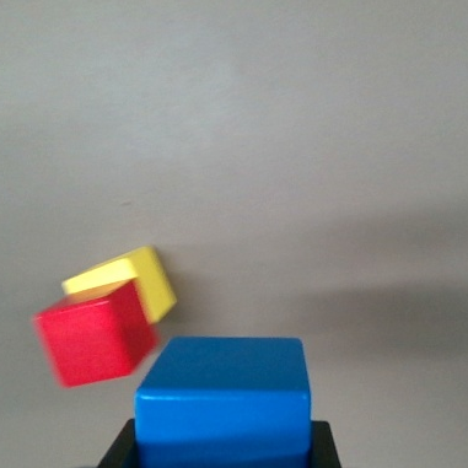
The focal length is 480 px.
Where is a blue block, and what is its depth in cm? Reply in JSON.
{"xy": [222, 402], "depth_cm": 13.3}
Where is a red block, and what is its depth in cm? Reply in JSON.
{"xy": [96, 334], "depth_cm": 27.5}
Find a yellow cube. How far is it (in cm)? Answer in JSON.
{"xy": [140, 265], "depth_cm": 33.7}
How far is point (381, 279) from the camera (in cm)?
34.7
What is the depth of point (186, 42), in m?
0.32
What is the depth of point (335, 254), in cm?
34.7
